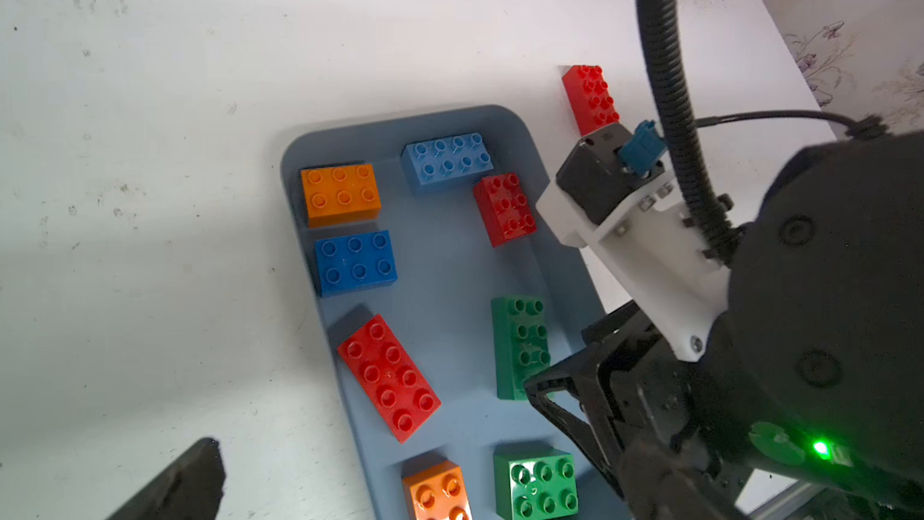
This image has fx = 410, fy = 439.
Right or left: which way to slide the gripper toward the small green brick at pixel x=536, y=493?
Right.
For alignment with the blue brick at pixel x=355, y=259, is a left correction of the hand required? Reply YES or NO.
YES.
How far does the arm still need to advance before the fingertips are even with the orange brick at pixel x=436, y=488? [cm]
Approx. 8.1 cm.
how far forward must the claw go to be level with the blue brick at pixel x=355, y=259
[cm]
Approx. 15.9 cm.
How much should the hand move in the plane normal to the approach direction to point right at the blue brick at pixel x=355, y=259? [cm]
Left 4.5 cm and down 4.6 cm.
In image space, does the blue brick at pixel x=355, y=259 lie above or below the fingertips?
Above.
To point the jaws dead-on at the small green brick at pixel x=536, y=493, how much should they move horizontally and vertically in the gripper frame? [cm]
Right 6.7 cm and down 16.1 cm.
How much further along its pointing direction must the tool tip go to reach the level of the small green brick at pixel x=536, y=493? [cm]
Approx. 9.0 cm.
